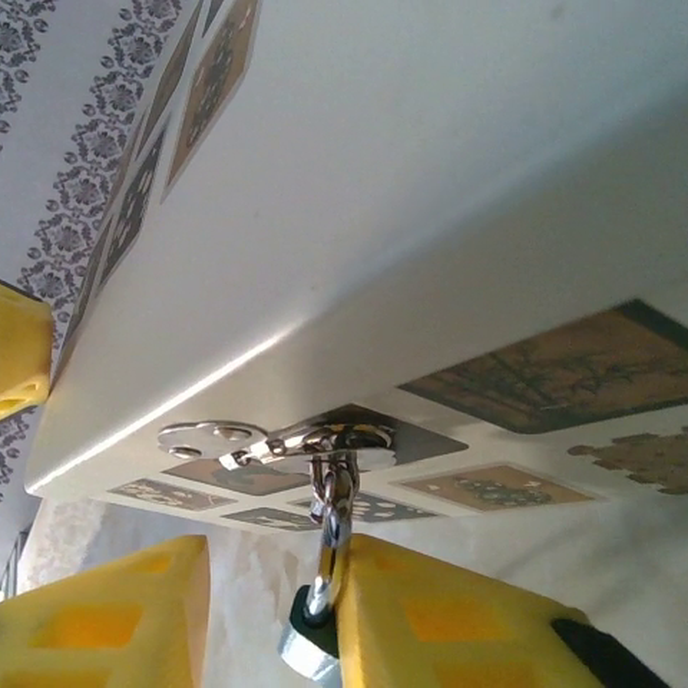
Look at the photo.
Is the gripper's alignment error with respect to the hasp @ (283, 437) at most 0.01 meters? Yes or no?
no
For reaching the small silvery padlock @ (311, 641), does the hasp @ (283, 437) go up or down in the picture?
down
